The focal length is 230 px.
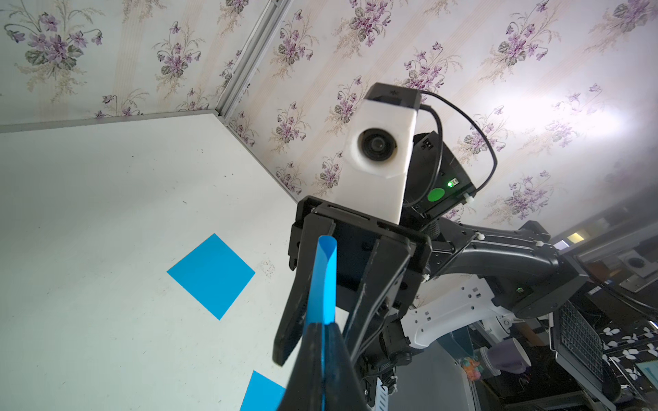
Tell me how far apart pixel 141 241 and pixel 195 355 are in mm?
197

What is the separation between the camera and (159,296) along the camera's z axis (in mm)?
365

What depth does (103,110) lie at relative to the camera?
489mm

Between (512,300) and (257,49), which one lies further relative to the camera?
(257,49)

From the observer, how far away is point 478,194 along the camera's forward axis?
0.722 m

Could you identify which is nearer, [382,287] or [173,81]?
[382,287]

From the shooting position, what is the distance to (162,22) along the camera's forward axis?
1.529 ft

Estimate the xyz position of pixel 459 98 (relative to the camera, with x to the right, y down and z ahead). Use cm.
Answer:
(37.6, -27.2, 64.5)

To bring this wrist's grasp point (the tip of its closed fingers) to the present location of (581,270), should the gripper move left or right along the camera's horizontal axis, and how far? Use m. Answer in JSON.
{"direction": "right", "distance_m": 0.358}

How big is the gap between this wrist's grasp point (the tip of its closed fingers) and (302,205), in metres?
0.103

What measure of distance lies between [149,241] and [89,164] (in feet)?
0.553

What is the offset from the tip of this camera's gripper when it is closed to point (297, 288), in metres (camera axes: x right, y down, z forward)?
(-0.017, -0.002, 0.045)

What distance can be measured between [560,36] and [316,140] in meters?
0.661

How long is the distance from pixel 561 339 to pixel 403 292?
732mm

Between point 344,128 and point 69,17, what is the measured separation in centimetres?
60.7

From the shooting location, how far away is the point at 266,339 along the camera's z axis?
441 millimetres

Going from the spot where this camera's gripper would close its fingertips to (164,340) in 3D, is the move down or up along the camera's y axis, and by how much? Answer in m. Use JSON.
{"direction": "down", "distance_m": 0.140}

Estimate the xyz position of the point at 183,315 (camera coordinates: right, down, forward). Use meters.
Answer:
(-0.229, 0.171, 0.372)

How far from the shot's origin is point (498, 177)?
0.692 m

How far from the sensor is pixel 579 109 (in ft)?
1.935

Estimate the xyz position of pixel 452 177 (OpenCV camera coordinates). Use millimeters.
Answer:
(122, -22, 220)

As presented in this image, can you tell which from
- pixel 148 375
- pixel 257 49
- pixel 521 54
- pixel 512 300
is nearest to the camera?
pixel 148 375

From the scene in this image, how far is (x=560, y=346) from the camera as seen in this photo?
569 mm

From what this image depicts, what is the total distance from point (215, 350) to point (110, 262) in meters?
0.204

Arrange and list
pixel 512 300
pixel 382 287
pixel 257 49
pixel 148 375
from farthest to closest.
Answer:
pixel 257 49, pixel 512 300, pixel 148 375, pixel 382 287

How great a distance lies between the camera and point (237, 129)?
0.845 m

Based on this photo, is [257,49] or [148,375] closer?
[148,375]
